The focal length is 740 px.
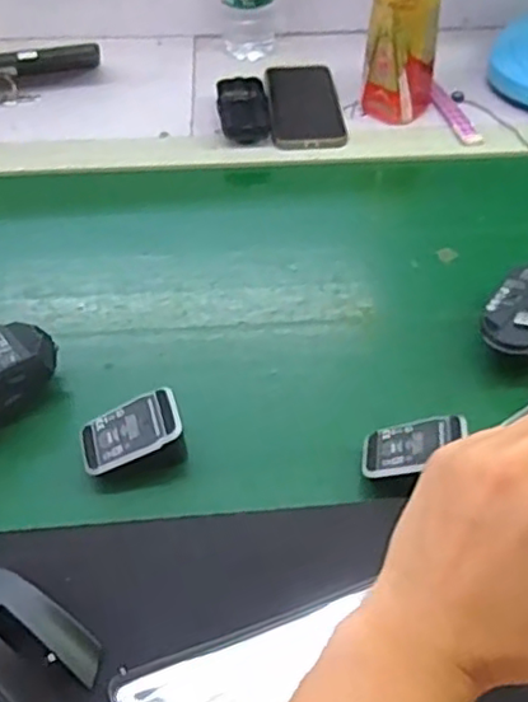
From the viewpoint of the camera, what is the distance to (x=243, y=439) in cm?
53.1

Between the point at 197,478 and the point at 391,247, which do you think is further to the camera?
the point at 391,247

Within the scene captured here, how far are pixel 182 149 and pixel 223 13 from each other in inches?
9.02

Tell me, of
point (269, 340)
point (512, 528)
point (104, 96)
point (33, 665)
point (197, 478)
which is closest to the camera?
point (512, 528)

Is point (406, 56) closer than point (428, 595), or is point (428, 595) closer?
point (428, 595)

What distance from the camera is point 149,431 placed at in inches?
19.35

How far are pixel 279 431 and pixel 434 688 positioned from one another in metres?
0.286

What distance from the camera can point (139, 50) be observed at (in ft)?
2.883

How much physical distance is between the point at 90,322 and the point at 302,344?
0.172 meters

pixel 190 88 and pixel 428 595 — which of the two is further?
pixel 190 88

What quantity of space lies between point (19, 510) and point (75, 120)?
45.8 centimetres

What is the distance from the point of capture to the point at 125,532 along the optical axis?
46.0cm

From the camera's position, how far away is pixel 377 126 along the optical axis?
0.776 meters

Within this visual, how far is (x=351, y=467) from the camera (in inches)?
19.96

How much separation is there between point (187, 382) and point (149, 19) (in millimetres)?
537

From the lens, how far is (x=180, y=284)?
631 millimetres

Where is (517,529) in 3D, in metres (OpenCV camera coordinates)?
(0.086, 0.061, 0.253)

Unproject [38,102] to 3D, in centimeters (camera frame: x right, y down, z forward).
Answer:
(-24.6, -27.2, 80.7)

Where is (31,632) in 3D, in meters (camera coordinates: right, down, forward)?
(-0.127, 0.154, 0.415)

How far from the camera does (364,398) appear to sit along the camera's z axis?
1.811 feet

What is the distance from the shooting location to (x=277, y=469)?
51.0cm

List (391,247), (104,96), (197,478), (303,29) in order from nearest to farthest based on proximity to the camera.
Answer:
1. (197,478)
2. (391,247)
3. (104,96)
4. (303,29)

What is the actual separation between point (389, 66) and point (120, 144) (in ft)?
0.939
